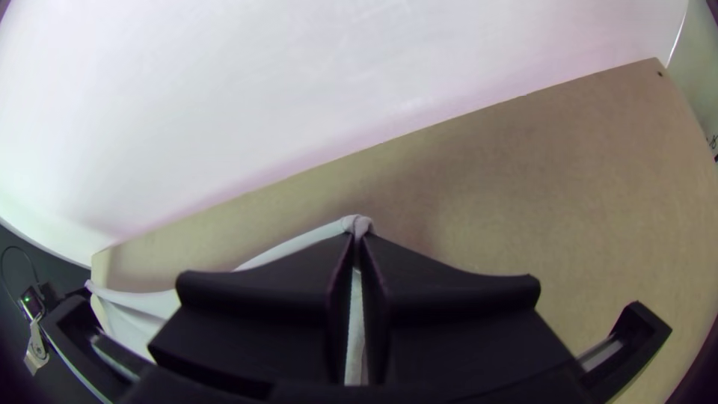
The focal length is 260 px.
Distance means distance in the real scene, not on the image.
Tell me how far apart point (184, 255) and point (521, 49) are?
0.340 m

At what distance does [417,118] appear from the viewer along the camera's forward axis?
0.548 feet

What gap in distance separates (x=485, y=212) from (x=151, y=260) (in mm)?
351

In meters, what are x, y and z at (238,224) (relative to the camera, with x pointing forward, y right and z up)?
(0.187, -0.096, -0.043)

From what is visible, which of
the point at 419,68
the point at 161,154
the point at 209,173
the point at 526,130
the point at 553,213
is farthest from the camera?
the point at 209,173

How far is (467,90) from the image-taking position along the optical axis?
155mm

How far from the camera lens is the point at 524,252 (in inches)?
4.14

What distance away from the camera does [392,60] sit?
14.5 centimetres

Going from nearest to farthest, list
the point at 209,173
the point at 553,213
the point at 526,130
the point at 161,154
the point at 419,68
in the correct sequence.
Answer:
the point at 553,213 < the point at 526,130 < the point at 419,68 < the point at 161,154 < the point at 209,173

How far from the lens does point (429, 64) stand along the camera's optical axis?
0.487 ft

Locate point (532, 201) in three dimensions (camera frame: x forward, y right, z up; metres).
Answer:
(0.113, 0.093, -0.016)

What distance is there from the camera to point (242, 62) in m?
0.129

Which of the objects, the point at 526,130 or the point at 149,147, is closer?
the point at 526,130

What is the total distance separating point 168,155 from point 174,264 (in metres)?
0.118

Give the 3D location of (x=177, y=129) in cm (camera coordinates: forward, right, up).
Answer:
(15.7, -13.5, 3.1)

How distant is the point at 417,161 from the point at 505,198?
0.186 ft

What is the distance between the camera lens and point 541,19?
12.0 cm

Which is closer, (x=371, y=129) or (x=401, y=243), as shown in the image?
(x=401, y=243)

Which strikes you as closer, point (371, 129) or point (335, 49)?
point (335, 49)

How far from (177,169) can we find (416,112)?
20.8 cm

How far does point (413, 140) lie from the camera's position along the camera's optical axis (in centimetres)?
15.8

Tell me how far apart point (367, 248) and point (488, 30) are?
0.148m

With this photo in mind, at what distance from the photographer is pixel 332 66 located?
144 mm
